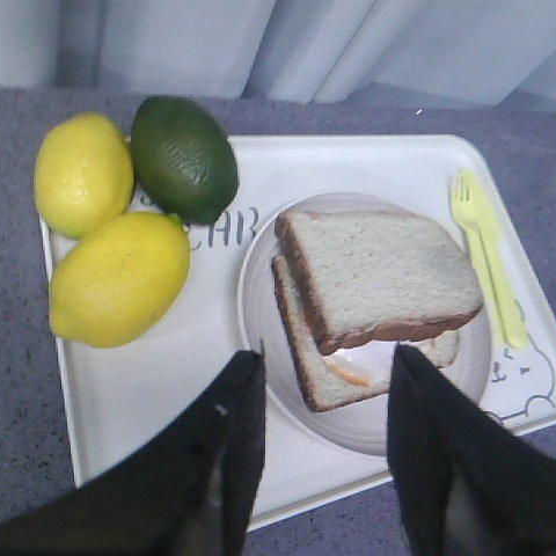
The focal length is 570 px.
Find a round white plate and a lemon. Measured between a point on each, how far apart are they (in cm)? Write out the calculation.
Round white plate: pixel (355, 428), depth ≈ 38.0 cm
Lemon: pixel (121, 278), depth ≈ 29.5 cm
Offset across the image ≈ 16.3 cm
Depth offset = 38.0 - 29.5 = 8.5 cm
Total distance = sqrt(offset across the image^2 + depth offset^2) = sqrt(16.3^2 + 8.5^2) = 18.4 cm
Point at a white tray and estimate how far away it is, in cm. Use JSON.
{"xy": [123, 393], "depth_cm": 32.7}
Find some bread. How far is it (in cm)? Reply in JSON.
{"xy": [378, 275], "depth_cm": 37.8}
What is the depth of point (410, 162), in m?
0.508
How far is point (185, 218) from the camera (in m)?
0.357
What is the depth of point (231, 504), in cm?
8.5
